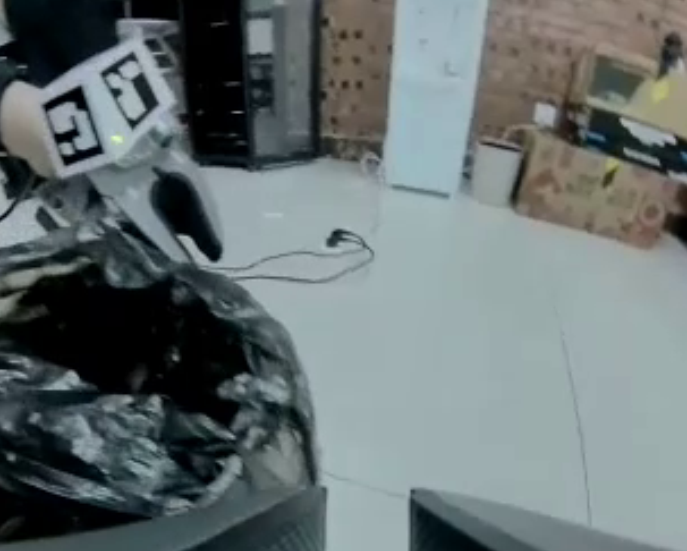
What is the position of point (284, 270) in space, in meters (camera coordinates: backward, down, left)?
(-0.861, -0.013, 0.148)

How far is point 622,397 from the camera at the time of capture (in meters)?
0.514

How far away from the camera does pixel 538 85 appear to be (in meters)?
1.393

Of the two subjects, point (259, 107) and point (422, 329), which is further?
point (259, 107)

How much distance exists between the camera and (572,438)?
0.450m

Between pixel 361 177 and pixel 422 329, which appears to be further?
pixel 361 177

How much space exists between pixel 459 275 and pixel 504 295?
0.426 feet

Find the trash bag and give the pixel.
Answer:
(87, 382)

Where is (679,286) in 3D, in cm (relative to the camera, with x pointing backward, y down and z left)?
(-90.4, 0.0, -118.4)

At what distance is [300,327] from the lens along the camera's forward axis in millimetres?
675

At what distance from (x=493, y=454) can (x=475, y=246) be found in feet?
2.327

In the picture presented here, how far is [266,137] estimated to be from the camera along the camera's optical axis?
5.419ft

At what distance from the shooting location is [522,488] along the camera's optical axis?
1.267 ft

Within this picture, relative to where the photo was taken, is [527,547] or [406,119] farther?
[406,119]

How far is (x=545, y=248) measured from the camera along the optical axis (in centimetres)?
105.0

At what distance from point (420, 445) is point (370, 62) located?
1770mm

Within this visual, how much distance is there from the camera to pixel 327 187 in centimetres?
144.7

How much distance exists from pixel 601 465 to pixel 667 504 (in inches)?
5.29
